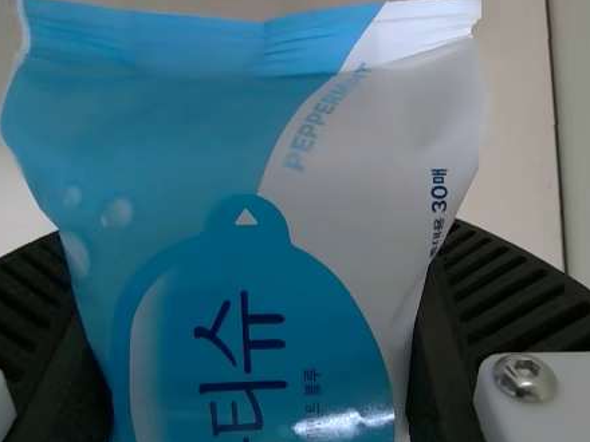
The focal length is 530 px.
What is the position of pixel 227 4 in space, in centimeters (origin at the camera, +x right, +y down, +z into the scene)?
(-2.3, -7.5, 17.8)

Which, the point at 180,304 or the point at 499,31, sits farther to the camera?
the point at 499,31

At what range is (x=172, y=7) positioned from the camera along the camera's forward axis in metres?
0.176

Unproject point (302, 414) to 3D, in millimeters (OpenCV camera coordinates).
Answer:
(1, 29, 80)

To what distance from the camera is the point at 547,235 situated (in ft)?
0.667

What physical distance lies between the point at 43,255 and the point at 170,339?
0.110 ft

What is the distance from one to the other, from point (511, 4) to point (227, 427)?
0.182 metres

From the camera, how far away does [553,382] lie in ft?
0.204

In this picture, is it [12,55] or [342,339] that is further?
[12,55]

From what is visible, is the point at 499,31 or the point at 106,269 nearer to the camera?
the point at 106,269

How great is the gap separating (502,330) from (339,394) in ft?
0.085

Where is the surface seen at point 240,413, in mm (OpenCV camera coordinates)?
(-8, 28, 79)

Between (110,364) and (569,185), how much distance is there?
0.184 metres

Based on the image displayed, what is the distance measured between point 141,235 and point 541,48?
0.180m

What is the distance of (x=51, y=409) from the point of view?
0.068 meters

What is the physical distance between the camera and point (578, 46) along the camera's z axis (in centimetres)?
18.6

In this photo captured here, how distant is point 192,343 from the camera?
0.251ft

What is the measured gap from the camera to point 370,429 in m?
0.083

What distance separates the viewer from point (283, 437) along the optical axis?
0.265ft

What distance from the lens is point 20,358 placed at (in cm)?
7.3

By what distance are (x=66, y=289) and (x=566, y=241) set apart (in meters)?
0.187
